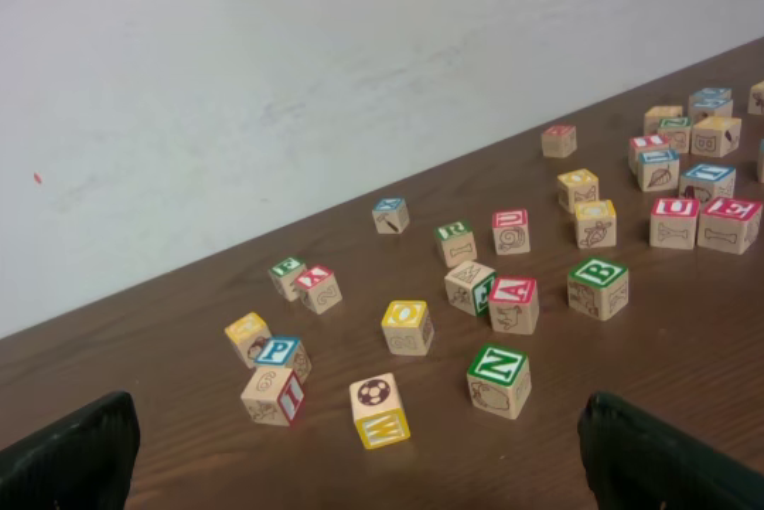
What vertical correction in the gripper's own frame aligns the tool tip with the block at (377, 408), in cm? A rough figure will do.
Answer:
Down by 13 centimeters
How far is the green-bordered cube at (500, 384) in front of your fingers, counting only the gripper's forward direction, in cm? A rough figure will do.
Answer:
14 centimeters
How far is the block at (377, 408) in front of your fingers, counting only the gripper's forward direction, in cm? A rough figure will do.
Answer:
14 centimeters
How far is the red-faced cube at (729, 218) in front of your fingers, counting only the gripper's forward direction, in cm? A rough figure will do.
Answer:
24 centimeters
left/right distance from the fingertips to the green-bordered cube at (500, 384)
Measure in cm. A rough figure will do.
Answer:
Right by 9 centimeters
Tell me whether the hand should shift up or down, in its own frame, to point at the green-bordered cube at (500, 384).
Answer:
Down
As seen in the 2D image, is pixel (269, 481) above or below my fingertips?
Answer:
Below
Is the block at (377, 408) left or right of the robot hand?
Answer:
Right
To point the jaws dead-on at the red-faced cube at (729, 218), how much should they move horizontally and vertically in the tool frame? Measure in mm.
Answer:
Right by 276 millimeters and down by 51 millimeters
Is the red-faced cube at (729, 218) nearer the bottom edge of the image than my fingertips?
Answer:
No
